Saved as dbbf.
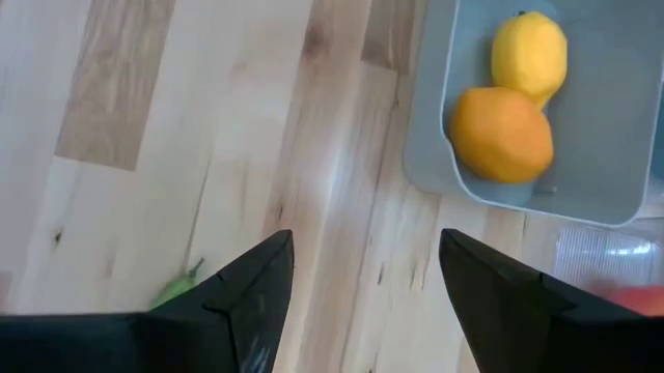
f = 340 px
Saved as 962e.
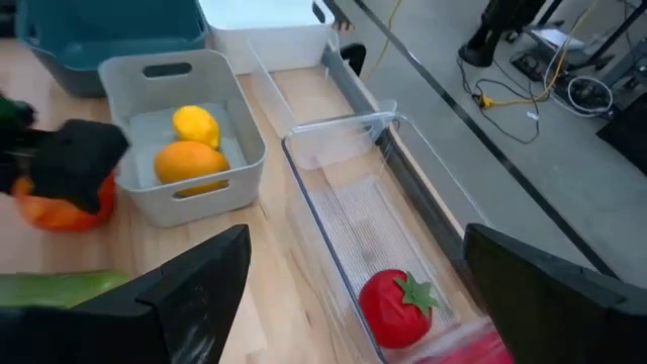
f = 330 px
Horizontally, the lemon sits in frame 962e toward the left.
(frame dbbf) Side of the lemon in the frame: right.
